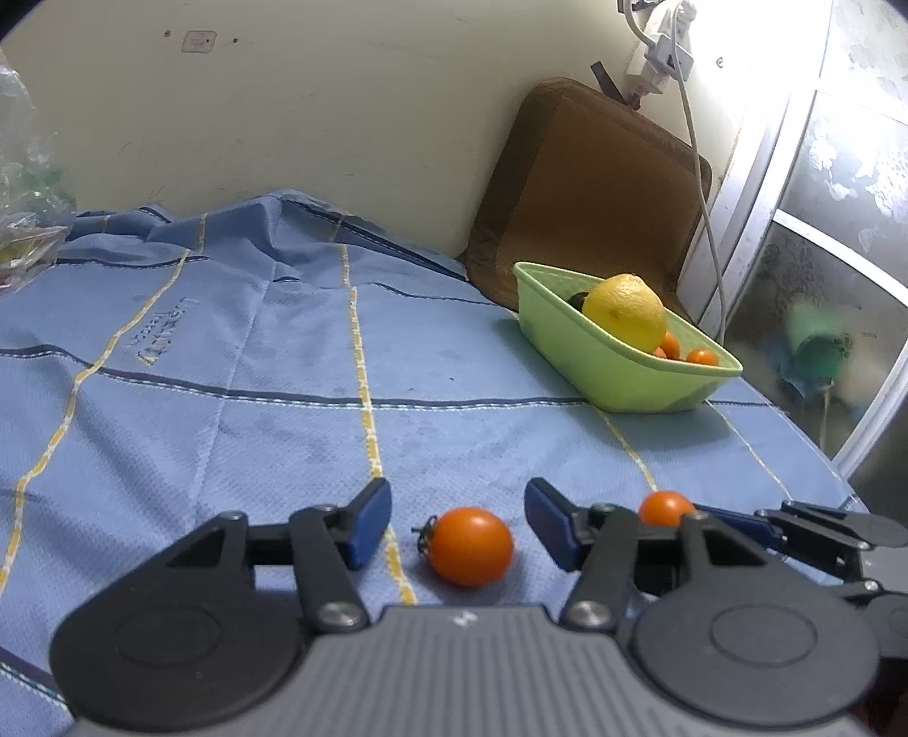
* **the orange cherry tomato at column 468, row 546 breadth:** 3.0 cm
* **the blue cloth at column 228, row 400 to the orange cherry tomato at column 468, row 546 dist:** 13.6 cm
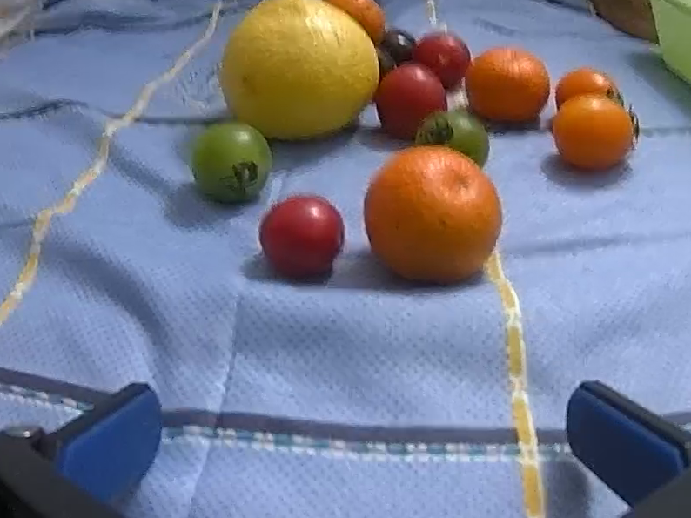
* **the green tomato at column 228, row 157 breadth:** 2.9 cm
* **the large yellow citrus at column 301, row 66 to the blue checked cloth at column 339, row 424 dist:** 14.5 cm
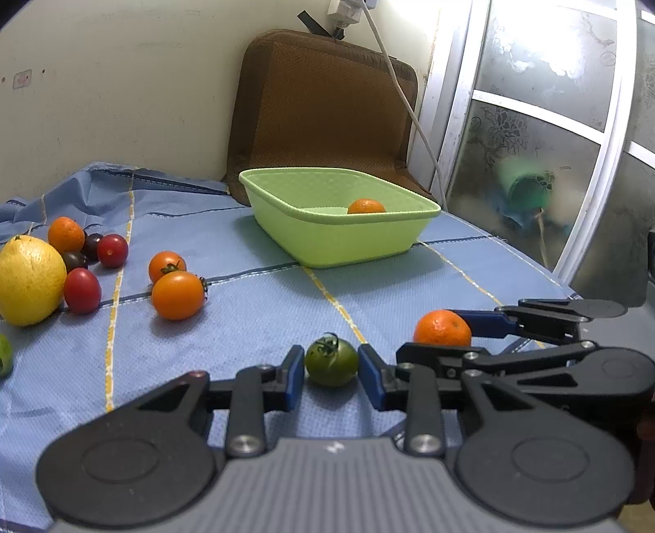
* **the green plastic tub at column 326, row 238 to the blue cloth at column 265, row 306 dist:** 7.2 cm
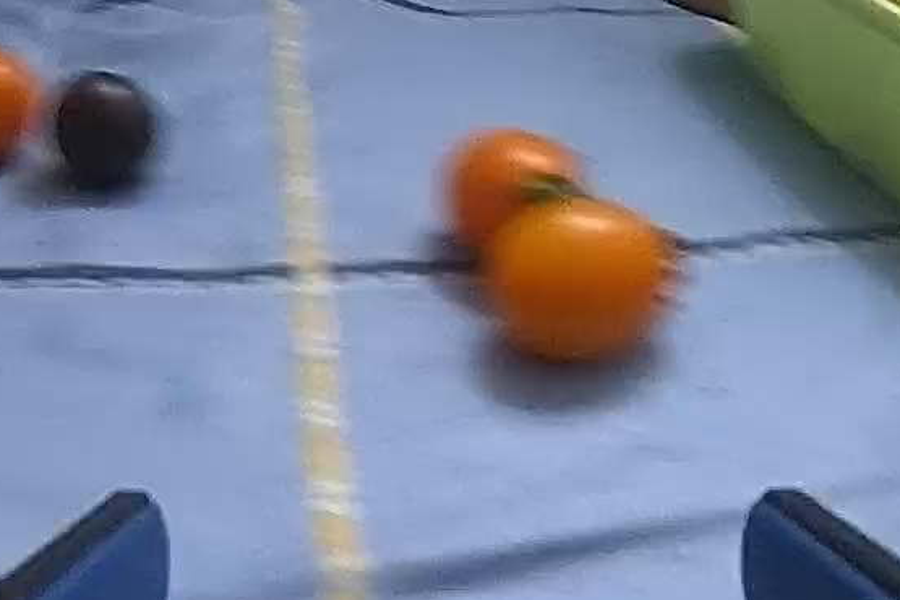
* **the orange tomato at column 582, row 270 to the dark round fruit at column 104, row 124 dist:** 11.5 cm
